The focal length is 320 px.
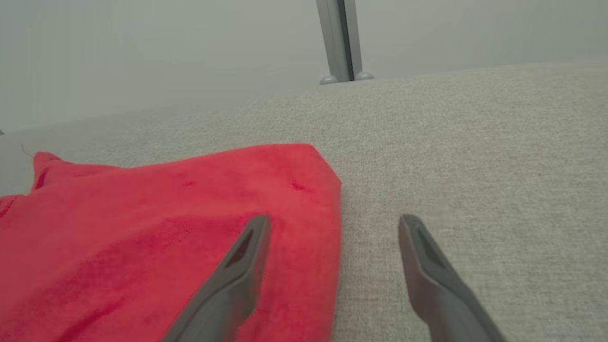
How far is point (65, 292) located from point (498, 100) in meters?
0.266

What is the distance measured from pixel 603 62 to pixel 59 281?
375mm

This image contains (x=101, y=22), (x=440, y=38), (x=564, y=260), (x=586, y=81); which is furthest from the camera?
(x=101, y=22)

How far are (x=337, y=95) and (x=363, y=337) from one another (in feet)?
0.721

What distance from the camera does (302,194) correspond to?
130 mm

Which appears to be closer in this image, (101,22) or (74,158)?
(74,158)

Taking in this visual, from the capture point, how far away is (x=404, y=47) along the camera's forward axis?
0.559m

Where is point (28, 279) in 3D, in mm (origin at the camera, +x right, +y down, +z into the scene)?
(-110, 43, 129)

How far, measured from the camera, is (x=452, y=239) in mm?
131

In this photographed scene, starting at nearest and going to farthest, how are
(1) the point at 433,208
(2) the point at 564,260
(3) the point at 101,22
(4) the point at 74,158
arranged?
1. (2) the point at 564,260
2. (1) the point at 433,208
3. (4) the point at 74,158
4. (3) the point at 101,22

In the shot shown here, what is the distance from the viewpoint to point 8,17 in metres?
0.676

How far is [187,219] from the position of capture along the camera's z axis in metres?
0.130

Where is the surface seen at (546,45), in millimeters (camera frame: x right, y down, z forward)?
(400, -208, 502)

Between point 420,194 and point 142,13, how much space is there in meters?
0.659

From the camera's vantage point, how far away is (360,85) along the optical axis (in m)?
0.303

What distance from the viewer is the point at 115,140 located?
12.00 inches

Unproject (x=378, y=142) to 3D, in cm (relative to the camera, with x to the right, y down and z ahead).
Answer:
(4.8, -1.8, 20.2)

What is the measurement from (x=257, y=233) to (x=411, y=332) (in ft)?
0.216

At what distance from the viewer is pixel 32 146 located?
0.352 meters

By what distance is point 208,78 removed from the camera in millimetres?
682

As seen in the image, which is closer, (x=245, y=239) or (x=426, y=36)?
(x=245, y=239)

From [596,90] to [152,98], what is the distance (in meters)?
0.766

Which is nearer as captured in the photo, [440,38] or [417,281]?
[417,281]
